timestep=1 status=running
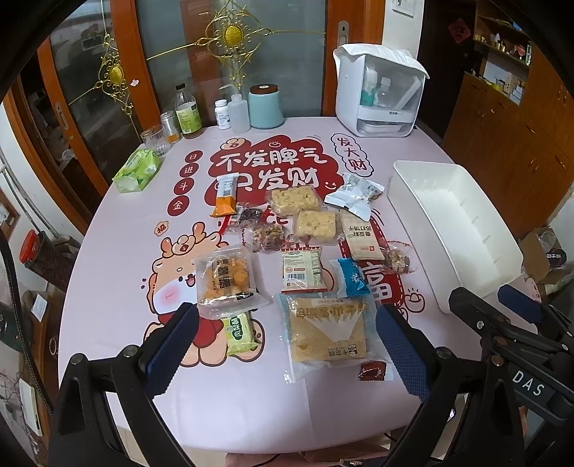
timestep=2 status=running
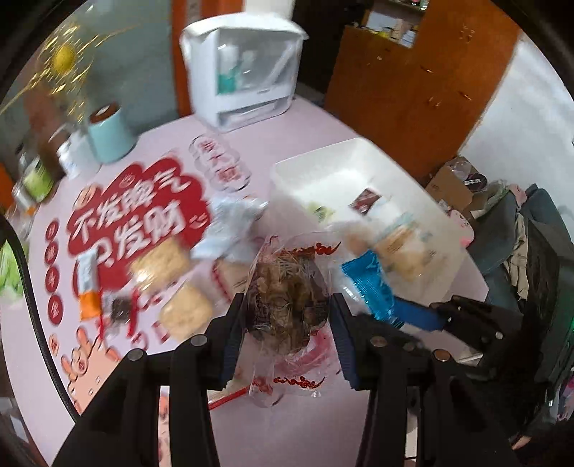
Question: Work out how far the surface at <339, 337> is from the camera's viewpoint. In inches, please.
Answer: around 3.7 inches

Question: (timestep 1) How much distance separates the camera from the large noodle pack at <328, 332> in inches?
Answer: around 10.9 inches

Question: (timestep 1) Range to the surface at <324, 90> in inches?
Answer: around 25.0 inches

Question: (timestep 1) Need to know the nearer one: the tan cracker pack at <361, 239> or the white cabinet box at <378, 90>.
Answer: the tan cracker pack

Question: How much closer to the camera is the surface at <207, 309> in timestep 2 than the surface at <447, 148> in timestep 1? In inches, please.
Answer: 55.9 inches

